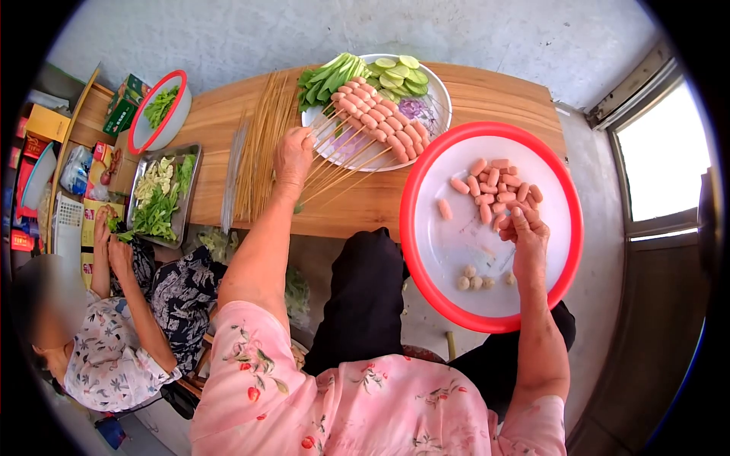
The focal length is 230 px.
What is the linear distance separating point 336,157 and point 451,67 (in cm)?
40.7

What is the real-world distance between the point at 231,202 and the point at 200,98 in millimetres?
502

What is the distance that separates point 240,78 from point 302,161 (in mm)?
882

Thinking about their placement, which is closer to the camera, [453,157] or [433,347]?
[453,157]

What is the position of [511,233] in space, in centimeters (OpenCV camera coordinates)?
(25.5, 1.2, 33.5)

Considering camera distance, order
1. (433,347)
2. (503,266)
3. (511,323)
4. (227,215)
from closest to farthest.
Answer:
(511,323) → (503,266) → (227,215) → (433,347)

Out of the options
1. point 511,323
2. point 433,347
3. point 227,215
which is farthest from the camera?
point 433,347

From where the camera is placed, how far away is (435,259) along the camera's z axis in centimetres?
44.5

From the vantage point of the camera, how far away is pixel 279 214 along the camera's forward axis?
33.5 centimetres

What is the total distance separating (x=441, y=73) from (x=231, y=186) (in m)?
0.645

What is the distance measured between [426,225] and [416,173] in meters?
0.121

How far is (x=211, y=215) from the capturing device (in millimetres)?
565

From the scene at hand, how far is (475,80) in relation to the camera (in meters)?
0.473

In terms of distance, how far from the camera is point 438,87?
482mm

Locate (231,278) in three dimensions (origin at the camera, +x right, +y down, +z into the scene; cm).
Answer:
(-15.9, 6.4, 25.3)

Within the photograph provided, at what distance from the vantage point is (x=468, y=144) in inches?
17.43

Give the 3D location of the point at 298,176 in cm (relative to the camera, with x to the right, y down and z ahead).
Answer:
(-10.1, -8.3, 37.1)

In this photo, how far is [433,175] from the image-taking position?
44.7 centimetres

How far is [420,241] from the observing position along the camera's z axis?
1.428 feet

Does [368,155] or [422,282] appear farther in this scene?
[368,155]

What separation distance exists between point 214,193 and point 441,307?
0.630 metres

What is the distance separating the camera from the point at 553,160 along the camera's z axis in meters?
0.322
